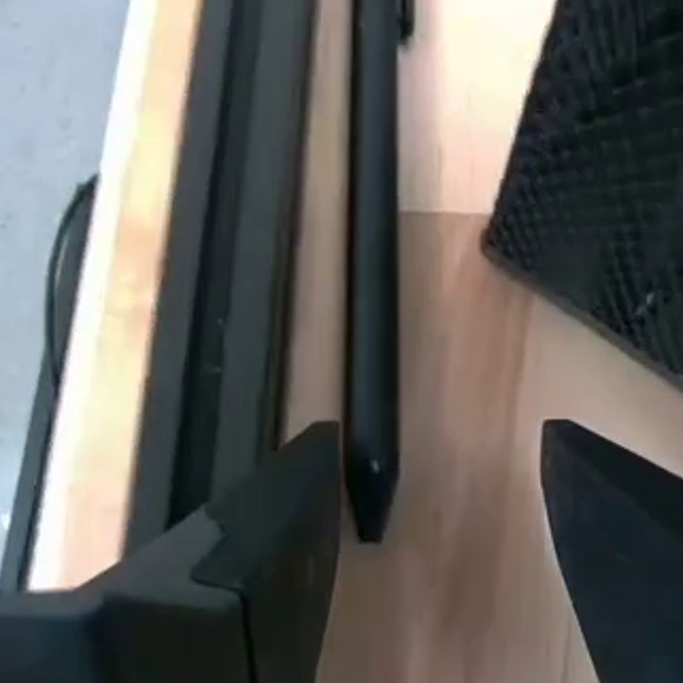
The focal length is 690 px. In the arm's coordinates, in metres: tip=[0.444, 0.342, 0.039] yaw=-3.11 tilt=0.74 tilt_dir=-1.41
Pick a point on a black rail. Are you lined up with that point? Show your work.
Black rail: at (252, 218)
Spot straight below the gripper: (446, 469)
Error right in the picture ≈ -0.032 m
Error up in the picture ≈ 0.042 m
Picture right, in the arm's axes = (cos(yaw), sin(yaw)) = (cos(-3.11), sin(-3.11)) = (-1.000, -0.032)
Picture up, in the arm's axes = (-sin(yaw), cos(yaw)) = (0.032, -1.000)
Move = error right × picture right + error up × picture up = -0.032 × (-1.000, -0.032) + 0.042 × (0.032, -1.000) = (0.033, -0.041) m
New position = tip + move = (0.444, 0.342) + (0.033, -0.041) = (0.477, 0.301) m
Distance to move = √(0.033² + (-0.041)²) = 0.053 m
Lined up (within 0.02 m)? 0.053 ≥ 0.02, so no
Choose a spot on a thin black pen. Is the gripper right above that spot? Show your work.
Thin black pen: at (371, 324)
Spot straight below the gripper: (446, 469)
Error right in the picture ≈ -0.012 m
Error up in the picture ≈ 0.024 m
Picture right, in the arm's axes = (cos(yaw), sin(yaw)) = (cos(-3.11), sin(-3.11)) = (-1.000, -0.032)
Picture up, in the arm's axes = (-sin(yaw), cos(yaw)) = (0.032, -1.000)
Move = error right × picture right + error up × picture up = -0.012 × (-1.000, -0.032) + 0.024 × (0.032, -1.000) = (0.013, -0.024) m
New position = tip + move = (0.444, 0.342) + (0.013, -0.024) = (0.457, 0.318) m
Distance to move = √(0.013² + (-0.024)²) = 0.027 m
Lined up (within 0.02 m)? 0.027 ≥ 0.02, so no
